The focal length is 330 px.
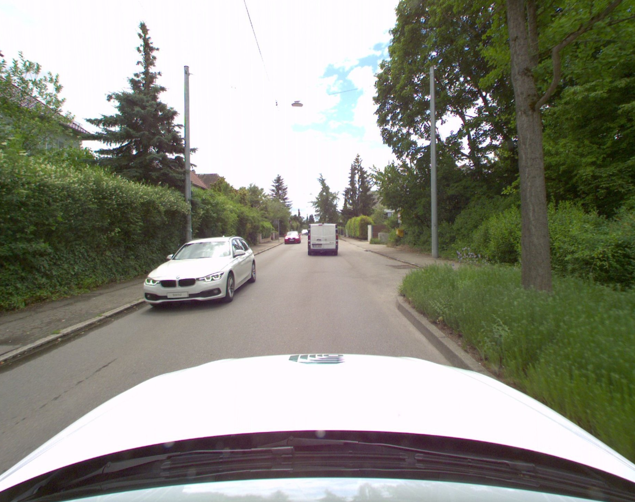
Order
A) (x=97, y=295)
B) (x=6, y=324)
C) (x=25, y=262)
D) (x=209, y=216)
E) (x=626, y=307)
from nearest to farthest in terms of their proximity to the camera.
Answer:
(x=626, y=307), (x=6, y=324), (x=25, y=262), (x=97, y=295), (x=209, y=216)

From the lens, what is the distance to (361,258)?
18795 millimetres

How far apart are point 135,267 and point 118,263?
0.97 metres

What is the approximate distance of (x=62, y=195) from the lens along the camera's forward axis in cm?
761

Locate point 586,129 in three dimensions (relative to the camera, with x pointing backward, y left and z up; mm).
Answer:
(-11347, -9222, 4121)

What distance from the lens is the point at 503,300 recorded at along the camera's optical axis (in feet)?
13.4

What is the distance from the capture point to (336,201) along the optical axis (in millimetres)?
58180

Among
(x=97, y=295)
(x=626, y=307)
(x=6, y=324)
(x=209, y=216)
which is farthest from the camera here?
(x=209, y=216)

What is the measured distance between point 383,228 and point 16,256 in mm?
38079

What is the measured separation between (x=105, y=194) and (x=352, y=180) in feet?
188

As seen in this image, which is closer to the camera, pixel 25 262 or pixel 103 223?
pixel 25 262

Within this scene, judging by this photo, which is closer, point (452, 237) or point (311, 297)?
point (311, 297)

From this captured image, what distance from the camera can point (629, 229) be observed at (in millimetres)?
6687

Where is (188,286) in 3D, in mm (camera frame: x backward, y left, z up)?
(-7427, 2865, -760)

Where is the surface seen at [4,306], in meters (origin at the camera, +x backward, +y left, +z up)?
(-6.51, 6.11, -1.05)

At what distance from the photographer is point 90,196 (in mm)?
8647

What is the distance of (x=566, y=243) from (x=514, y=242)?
7.18 feet

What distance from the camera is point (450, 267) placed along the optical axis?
7035mm

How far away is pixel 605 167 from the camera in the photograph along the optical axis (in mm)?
10444

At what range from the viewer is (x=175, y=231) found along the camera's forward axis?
14.2 m

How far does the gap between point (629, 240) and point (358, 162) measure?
59.2 meters

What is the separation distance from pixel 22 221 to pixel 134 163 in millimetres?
8216

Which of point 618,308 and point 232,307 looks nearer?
point 618,308
